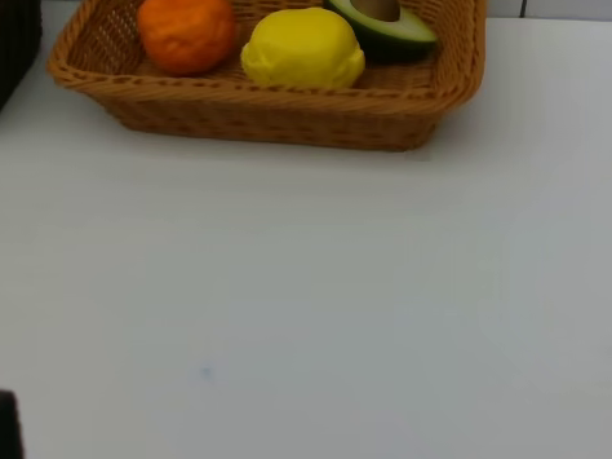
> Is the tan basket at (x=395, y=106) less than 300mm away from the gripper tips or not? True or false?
false
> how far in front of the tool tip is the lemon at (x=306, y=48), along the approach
43.8cm
